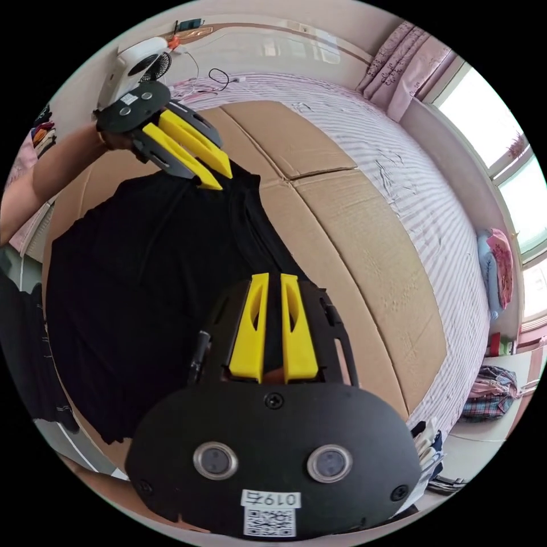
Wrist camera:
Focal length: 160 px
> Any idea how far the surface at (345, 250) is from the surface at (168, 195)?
41.6 cm.
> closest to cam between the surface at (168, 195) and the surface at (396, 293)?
The surface at (168, 195).
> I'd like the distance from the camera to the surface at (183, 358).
21.9 cm.
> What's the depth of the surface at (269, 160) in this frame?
37.0 cm.
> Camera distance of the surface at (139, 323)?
21.3 cm.
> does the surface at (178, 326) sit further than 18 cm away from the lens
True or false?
True.
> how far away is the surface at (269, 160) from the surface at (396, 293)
48.8 cm.
